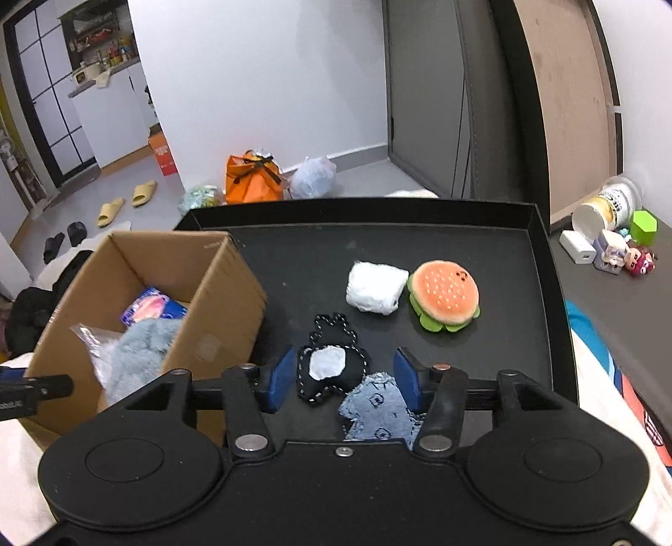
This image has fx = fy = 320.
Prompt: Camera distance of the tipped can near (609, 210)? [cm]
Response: 31.6 cm

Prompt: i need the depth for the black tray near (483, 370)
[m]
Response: 0.213 m

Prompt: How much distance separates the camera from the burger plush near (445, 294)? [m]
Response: 0.225 m

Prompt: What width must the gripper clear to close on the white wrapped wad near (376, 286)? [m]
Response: 0.043 m

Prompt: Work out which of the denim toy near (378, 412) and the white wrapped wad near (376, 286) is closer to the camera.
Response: the denim toy

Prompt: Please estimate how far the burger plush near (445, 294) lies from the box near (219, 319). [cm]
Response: 16.1 cm

